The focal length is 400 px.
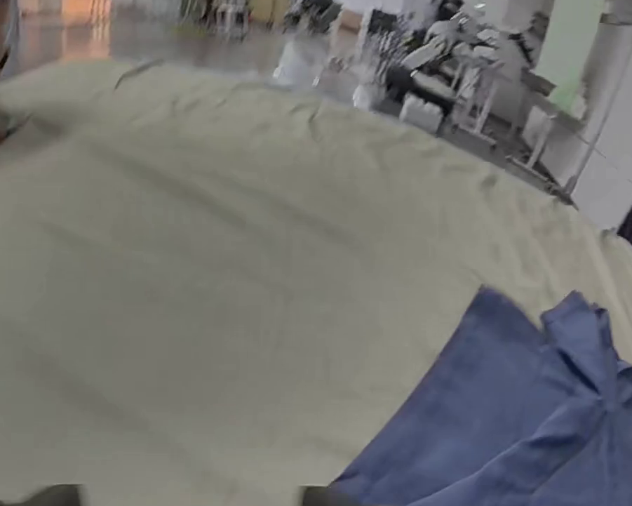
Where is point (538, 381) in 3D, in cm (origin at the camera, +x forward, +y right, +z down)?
(34.6, 22.2, 10.9)

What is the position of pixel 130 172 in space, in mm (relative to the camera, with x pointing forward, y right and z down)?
(401, -196, -93)

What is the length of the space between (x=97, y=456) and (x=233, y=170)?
369 millimetres

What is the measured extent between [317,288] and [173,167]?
231 mm

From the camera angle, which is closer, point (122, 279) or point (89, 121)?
point (122, 279)

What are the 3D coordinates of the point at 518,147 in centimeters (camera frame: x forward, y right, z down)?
(432.6, 239.3, -124.4)

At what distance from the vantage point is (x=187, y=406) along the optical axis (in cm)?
20.9

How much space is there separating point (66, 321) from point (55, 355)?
1.19 inches

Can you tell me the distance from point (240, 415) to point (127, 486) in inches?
3.09

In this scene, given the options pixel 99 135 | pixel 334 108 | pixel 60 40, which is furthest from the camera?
pixel 60 40

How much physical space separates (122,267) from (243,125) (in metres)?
0.398

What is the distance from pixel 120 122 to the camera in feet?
1.692

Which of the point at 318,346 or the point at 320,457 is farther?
the point at 318,346

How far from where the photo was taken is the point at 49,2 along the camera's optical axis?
4.962 m

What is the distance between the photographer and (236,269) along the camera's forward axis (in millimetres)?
323

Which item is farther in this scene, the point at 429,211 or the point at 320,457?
the point at 429,211

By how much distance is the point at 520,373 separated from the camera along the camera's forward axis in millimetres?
344

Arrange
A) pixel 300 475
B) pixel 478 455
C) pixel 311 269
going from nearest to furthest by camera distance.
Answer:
pixel 300 475
pixel 478 455
pixel 311 269

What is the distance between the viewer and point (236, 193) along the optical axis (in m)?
0.426

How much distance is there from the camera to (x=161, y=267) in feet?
0.970

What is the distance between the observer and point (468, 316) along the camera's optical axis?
38.2 centimetres

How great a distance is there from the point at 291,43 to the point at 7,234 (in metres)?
6.112

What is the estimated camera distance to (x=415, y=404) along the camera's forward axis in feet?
0.891
